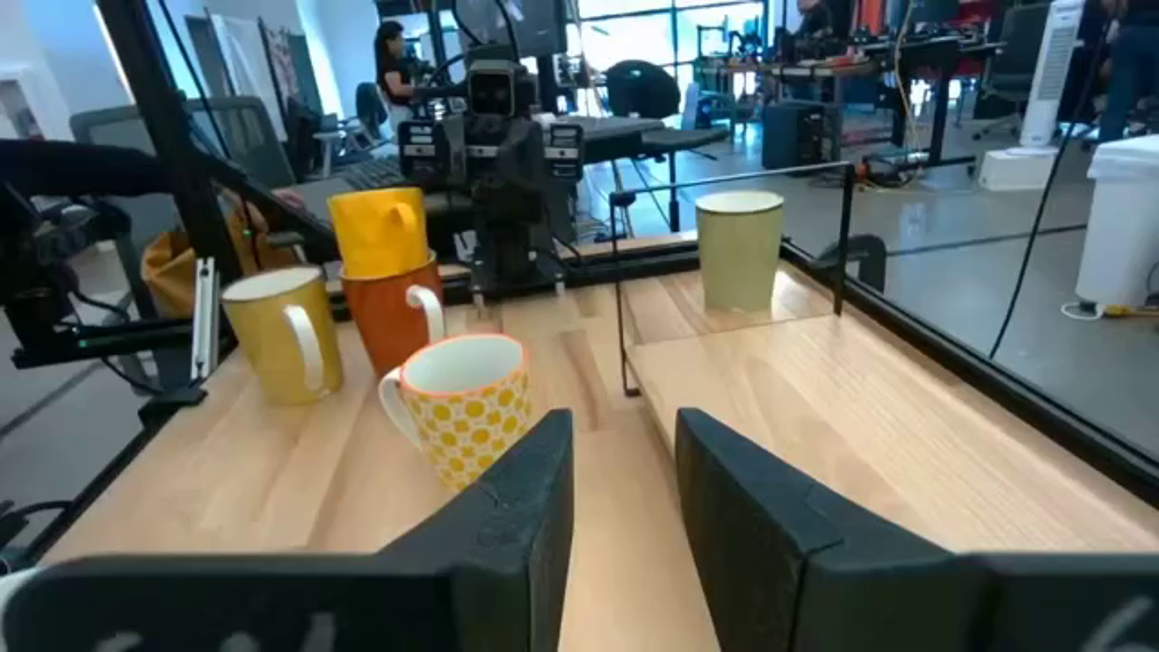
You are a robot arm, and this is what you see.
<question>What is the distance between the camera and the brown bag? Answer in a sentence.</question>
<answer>The camera sees the brown bag at a depth of 130.2 cm.</answer>
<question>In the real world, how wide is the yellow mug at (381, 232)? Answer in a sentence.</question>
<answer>The span of the yellow mug at (381, 232) from edge to edge is 7.7 cm.</answer>
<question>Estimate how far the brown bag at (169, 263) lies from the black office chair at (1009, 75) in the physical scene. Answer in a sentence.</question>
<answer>A straight line from the black office chair at (1009, 75) to the brown bag at (169, 263) would be 540.0 cm long.</answer>
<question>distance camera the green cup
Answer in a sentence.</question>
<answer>The distance between the lens and the green cup is 62.5 cm.</answer>
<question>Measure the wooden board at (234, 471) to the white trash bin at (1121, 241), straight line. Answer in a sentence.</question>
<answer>The distance from the wooden board at (234, 471) to the white trash bin at (1121, 241) is 301.9 cm.</answer>
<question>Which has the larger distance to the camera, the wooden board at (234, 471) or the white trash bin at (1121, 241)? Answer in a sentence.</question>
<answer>Between the wooden board at (234, 471) and the white trash bin at (1121, 241), the object deeper in the scene is the white trash bin.</answer>
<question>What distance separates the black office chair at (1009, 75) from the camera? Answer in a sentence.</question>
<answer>From the viewpoint of this photo, the black office chair at (1009, 75) is 430.7 cm away.</answer>
